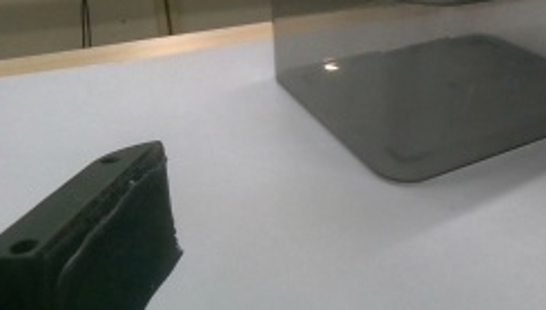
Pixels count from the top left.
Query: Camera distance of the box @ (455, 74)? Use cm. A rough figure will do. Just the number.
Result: 22
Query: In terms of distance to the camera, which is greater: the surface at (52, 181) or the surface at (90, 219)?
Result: surface at (52, 181)
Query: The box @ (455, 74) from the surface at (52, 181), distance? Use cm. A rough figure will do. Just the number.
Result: 21
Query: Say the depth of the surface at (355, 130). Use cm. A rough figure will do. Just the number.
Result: 26
